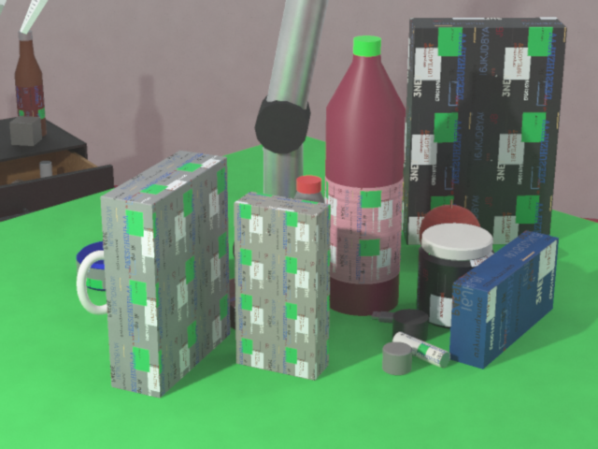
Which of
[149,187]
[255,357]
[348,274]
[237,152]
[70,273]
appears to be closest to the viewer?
[149,187]

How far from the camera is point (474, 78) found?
1544mm

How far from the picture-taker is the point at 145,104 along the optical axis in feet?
13.710

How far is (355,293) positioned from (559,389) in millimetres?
265

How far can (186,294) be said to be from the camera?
4.152ft

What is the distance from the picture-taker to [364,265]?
4.601 ft

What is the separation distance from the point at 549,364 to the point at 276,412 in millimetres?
305

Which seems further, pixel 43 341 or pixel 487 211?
pixel 487 211

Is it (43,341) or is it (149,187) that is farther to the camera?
(43,341)

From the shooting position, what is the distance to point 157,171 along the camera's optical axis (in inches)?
49.60

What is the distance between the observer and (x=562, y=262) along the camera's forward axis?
61.92 inches

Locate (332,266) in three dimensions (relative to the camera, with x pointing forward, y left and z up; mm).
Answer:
(1422, -38, -47)

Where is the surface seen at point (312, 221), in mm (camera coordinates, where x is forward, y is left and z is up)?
(1219, -13, 3)

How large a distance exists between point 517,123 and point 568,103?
2.424 meters

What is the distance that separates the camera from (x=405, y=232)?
164.0 cm

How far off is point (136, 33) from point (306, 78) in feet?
8.622

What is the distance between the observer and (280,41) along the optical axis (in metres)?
1.552

